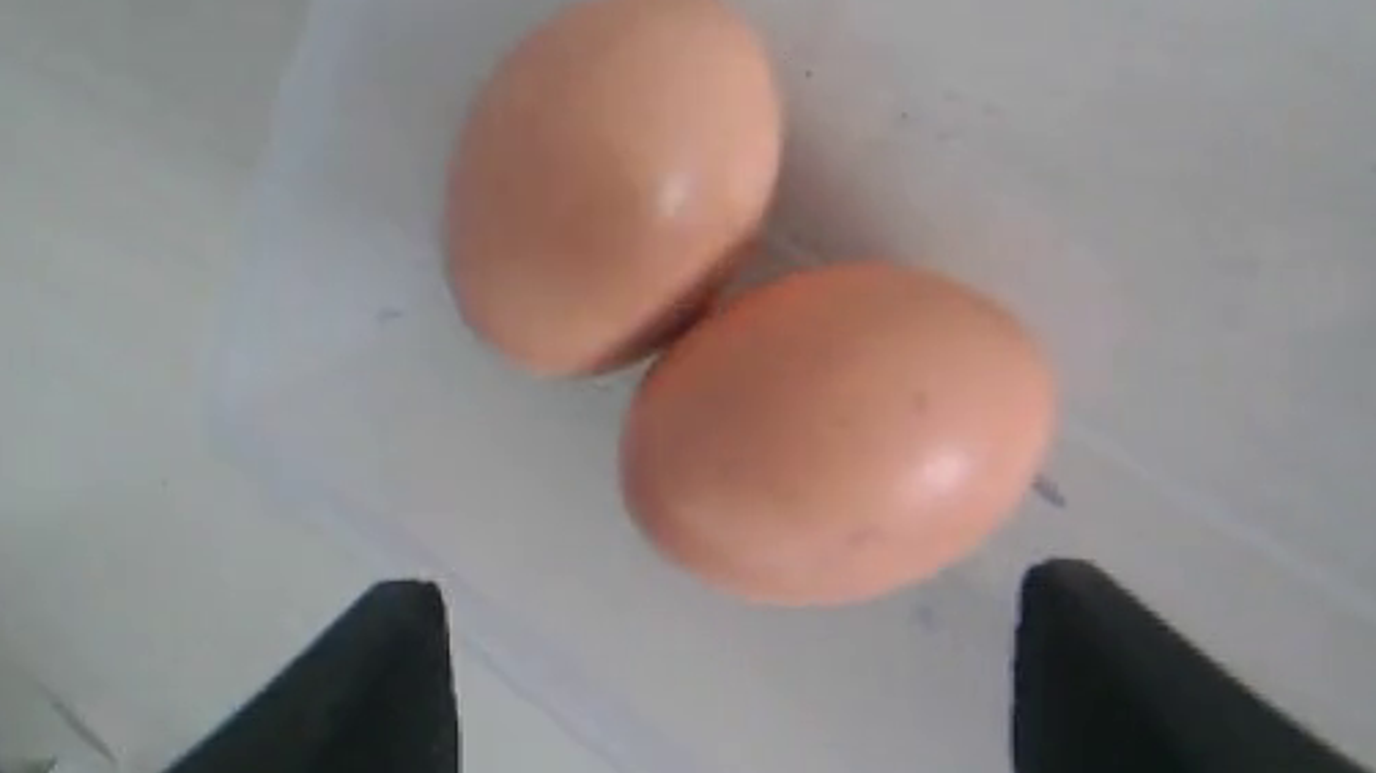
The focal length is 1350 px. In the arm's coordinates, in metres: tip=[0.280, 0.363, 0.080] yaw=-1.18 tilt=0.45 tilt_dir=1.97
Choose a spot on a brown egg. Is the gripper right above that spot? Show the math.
Brown egg: pixel (842, 431)
Spot straight below the gripper: (897, 455)
Offset right in the image: about -0.007 m
Offset up in the image: about 0.002 m
Image right, in the arm's axes = (cos(yaw), sin(yaw)) = (cos(-1.18), sin(-1.18)) = (0.381, -0.925)
Image up, in the arm's axes = (-sin(yaw), cos(yaw)) = (0.925, 0.381)
Move = offset right * image right + offset up * image up = -0.007 * (0.381, -0.925) + 0.002 * (0.925, 0.381) = (-0.001, 0.007) m
Target = tip + move = (0.280, 0.363) + (-0.001, 0.007) = (0.279, 0.370) m
Length of the move = sqrt((-0.001)^2 + 0.007^2) = 0.007 m
Lined up (within 0.02 m)? 0.007 < 0.02, so yes
